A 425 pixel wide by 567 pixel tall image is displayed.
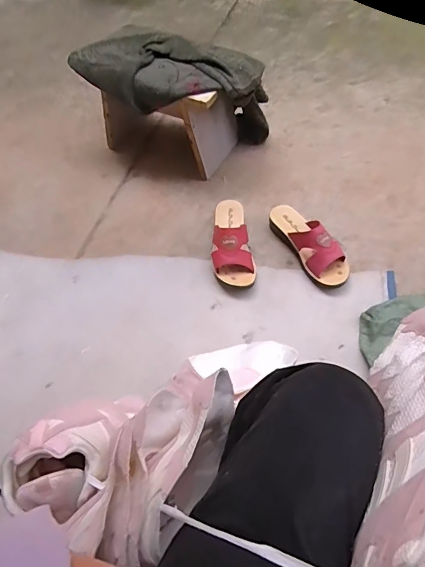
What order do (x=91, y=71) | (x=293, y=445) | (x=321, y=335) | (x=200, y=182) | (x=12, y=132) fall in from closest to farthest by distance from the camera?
(x=293, y=445) < (x=321, y=335) < (x=91, y=71) < (x=200, y=182) < (x=12, y=132)

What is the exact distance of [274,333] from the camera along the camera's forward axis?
2.786 ft

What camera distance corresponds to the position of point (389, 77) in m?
1.270

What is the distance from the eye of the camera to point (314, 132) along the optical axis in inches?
46.01

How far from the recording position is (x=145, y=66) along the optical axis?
932 mm

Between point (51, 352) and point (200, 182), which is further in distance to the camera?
point (200, 182)

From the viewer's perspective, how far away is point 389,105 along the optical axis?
1210 mm

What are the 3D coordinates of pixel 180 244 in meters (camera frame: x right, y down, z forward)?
(-0.071, -0.086, 0.971)

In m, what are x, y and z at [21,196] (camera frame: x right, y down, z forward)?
(-0.484, -0.220, 1.117)

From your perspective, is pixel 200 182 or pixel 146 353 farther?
pixel 200 182

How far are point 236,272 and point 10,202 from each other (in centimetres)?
62.6

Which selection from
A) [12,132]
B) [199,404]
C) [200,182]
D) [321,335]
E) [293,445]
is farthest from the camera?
[12,132]

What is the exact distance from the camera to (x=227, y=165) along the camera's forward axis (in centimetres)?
111.2

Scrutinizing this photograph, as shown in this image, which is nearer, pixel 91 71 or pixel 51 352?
pixel 51 352

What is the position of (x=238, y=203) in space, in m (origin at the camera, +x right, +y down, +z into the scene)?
(0.058, -0.180, 0.989)

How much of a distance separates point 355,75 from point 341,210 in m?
0.531

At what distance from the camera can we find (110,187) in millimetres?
1073

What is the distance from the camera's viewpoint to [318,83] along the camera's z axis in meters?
1.289

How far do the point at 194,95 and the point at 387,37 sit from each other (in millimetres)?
927

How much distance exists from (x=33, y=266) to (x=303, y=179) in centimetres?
65.5

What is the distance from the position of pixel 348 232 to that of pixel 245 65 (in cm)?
42.2

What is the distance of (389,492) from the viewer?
1.078ft

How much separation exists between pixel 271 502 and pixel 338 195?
2.792ft
